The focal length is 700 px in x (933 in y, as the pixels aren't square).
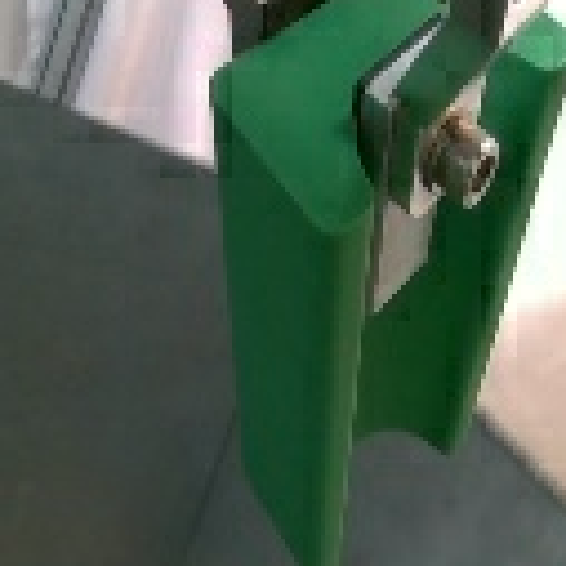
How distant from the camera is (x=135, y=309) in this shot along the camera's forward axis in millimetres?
413

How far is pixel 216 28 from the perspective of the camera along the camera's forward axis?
778mm

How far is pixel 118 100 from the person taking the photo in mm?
841

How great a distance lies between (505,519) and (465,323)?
277mm

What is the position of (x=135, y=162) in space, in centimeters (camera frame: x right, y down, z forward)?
(-8.9, -5.4, 42.9)

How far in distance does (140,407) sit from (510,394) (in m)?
0.276

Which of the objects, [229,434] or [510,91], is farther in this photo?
[229,434]

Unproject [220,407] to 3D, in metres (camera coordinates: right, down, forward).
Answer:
(-0.041, 0.063, 0.460)

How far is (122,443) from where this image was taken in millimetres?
393

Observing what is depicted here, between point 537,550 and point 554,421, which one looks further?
point 554,421

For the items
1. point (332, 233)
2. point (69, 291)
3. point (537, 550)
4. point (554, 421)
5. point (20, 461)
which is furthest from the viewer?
point (554, 421)

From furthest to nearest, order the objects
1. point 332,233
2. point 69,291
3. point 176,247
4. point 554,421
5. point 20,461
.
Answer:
point 554,421
point 176,247
point 69,291
point 20,461
point 332,233

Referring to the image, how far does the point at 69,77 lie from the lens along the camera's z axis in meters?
0.859

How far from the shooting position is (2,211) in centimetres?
35.3

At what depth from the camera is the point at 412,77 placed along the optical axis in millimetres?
116

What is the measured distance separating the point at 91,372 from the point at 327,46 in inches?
11.17

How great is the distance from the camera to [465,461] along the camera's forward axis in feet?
1.436

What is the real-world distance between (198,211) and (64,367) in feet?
0.435

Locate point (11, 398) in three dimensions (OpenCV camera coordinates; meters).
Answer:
(-0.134, 0.043, 0.343)

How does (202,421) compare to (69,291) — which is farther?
(202,421)

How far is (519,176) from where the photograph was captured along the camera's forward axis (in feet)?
0.483

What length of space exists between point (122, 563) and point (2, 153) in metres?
0.177
